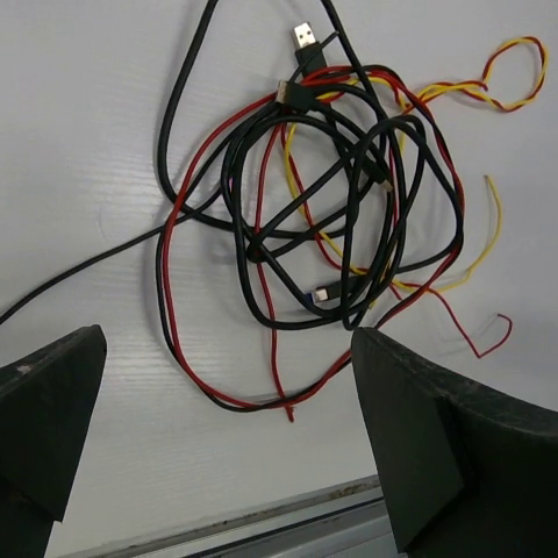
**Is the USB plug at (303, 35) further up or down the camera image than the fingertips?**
Up

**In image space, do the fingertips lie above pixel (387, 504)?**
Yes

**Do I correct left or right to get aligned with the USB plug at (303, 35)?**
Right

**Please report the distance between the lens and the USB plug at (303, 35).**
Roughly 0.288 m

